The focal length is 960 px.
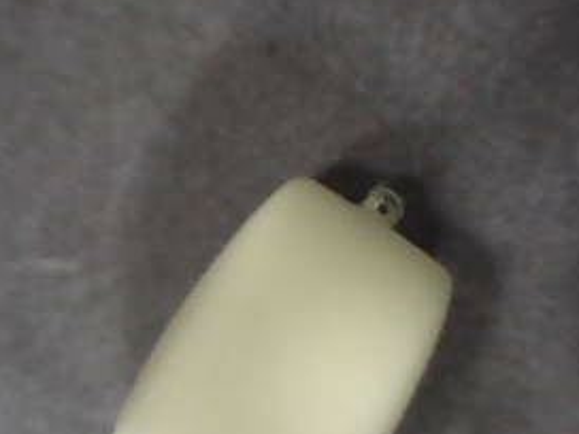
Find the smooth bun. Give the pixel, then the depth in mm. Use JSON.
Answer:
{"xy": [282, 381], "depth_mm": 143}

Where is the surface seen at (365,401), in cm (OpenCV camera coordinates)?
(1.1, 2.7, 14.2)

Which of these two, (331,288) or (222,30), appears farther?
(222,30)

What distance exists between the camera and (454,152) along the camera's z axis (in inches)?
6.46

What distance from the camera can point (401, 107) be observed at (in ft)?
0.541

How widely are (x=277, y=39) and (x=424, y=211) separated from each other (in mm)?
39

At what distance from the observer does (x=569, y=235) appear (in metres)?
0.162

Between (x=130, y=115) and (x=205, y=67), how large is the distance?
16 mm

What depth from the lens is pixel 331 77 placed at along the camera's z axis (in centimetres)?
16.7

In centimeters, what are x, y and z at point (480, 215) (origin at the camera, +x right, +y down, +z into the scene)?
(3.2, 0.0, 16.4)

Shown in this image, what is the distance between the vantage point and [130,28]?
172mm

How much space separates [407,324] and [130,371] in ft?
0.197

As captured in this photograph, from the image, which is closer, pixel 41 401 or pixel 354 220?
pixel 354 220

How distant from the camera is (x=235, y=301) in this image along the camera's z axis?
0.481 feet

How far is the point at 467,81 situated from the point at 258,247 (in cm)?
4.6

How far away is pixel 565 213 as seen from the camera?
0.162 m

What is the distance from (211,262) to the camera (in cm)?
17.3
